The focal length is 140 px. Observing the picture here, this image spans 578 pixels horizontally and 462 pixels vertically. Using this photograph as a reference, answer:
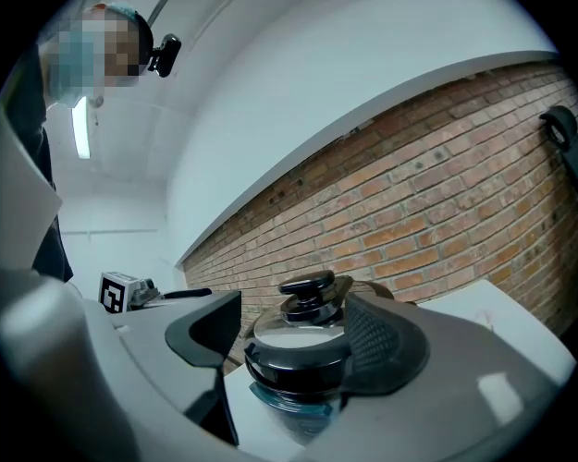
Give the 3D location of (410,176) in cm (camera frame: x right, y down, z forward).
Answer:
(40.6, -18.2, 36.0)

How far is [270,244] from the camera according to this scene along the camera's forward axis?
75.4cm

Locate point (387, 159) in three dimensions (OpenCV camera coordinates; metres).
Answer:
(0.346, -0.252, 0.399)

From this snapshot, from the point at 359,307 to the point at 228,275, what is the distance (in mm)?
1159

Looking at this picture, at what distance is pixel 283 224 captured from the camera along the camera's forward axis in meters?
0.690

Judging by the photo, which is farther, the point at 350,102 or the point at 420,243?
the point at 420,243

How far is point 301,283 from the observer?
202 mm

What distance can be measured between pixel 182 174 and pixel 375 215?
1.929 m

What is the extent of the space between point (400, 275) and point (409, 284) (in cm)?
4.4

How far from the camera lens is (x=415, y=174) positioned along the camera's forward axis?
0.348 meters

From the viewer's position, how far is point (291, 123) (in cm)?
45.6

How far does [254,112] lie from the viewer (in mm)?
576

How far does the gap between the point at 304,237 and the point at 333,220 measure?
151mm

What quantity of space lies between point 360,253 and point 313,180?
13.95 inches

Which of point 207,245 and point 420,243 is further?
point 207,245

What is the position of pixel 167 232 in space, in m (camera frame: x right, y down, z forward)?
(-2.221, 0.041, 2.108)

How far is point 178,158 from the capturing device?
1608mm

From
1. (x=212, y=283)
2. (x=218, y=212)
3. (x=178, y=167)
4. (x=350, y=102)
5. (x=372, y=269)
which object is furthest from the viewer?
(x=178, y=167)

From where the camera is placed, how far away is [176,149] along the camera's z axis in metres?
1.720

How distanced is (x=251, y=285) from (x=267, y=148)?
811 millimetres

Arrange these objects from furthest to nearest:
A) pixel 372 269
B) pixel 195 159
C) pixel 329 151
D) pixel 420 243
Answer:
pixel 195 159 → pixel 329 151 → pixel 372 269 → pixel 420 243

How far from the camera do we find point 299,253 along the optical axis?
2.117ft

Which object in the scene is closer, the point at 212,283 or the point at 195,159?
the point at 195,159
